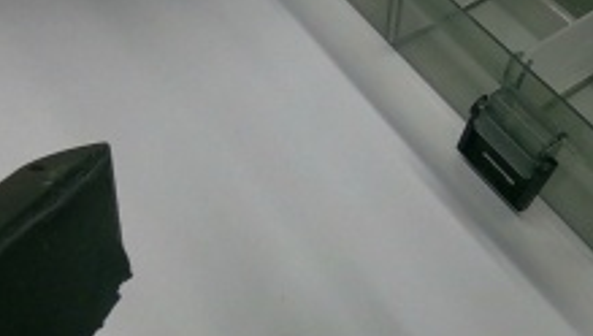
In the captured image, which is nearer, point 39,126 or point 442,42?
point 442,42

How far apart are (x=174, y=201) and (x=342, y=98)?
0.06 m

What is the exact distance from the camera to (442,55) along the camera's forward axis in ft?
0.56

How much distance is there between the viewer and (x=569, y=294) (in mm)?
155

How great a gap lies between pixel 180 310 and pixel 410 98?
0.09 m

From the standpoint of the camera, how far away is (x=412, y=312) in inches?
6.10

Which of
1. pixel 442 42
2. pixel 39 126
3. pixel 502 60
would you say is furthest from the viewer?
pixel 39 126

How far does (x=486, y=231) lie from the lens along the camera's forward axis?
0.17 m

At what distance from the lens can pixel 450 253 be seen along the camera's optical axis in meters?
0.16

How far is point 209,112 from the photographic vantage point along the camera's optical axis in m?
0.19

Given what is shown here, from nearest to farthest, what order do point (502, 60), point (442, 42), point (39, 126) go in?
point (502, 60)
point (442, 42)
point (39, 126)

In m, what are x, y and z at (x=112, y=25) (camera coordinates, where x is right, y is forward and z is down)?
(-0.064, 0.210, -0.050)

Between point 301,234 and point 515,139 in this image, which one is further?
point 301,234

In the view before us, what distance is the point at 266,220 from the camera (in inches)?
6.69

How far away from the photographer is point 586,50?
0.16 m

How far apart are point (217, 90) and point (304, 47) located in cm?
3.4

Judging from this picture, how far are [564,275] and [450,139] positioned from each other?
0.168 feet

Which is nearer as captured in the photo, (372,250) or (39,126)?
(372,250)

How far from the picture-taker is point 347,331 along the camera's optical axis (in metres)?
0.15

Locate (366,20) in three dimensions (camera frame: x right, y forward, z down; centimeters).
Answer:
(2.5, 20.5, -5.2)

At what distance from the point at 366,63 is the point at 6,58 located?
0.12 m

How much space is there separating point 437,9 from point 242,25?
0.250 feet

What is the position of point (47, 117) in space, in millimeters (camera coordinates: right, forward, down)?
(-77, 191, -16)
